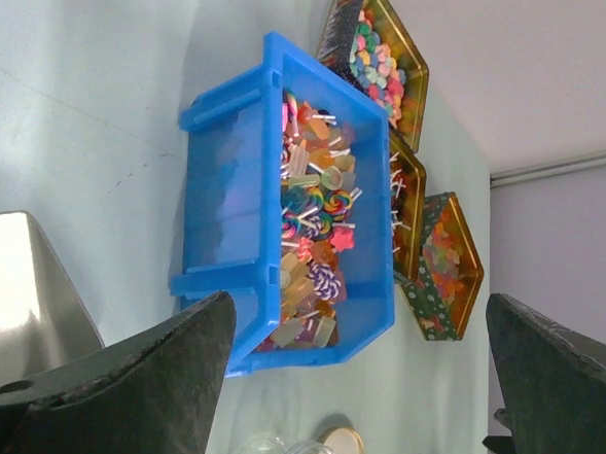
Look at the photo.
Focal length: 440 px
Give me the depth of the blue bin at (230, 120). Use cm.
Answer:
33.1 cm
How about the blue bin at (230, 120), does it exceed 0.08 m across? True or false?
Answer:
true
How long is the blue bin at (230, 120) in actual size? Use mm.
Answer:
251 mm
